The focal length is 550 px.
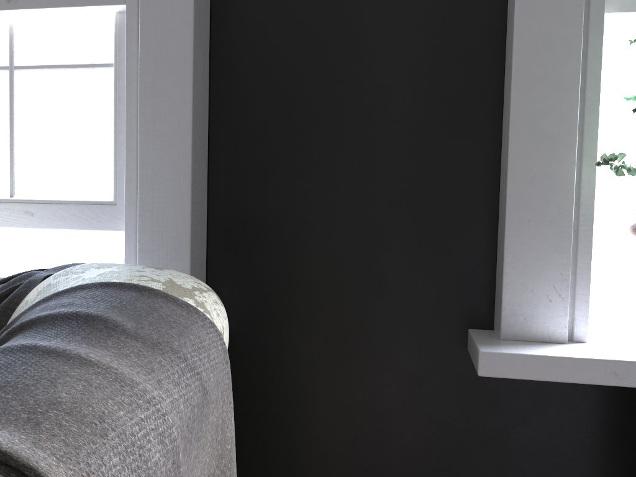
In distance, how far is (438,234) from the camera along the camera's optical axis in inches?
67.3

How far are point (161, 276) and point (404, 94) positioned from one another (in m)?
1.06

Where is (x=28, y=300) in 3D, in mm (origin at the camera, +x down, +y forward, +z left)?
(98, 1047, 550)

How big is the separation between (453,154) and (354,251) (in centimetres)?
43

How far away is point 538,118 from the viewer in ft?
4.96

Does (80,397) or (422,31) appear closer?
(80,397)

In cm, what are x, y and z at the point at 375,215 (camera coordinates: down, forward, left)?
(-11, 174, -18)

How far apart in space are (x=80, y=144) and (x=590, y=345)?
5.64 ft

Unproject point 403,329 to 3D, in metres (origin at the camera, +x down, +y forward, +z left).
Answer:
(0.25, 1.74, -0.27)

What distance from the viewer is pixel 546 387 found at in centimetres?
168

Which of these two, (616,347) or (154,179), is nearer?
(616,347)

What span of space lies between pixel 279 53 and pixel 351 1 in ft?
0.90

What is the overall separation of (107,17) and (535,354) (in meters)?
1.69

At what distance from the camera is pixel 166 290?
2.85 feet

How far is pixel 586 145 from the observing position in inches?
59.9

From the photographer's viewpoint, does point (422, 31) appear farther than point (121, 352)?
Yes

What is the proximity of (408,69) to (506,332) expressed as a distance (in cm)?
84

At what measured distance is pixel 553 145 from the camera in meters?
1.51

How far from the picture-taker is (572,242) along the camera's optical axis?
5.10 ft

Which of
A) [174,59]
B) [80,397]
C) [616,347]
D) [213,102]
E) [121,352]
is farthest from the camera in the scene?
[213,102]

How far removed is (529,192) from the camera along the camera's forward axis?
5.00 ft

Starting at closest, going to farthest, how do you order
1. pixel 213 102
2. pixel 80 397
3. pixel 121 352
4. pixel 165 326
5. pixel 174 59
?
1. pixel 80 397
2. pixel 121 352
3. pixel 165 326
4. pixel 174 59
5. pixel 213 102

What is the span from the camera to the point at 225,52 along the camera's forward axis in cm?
180
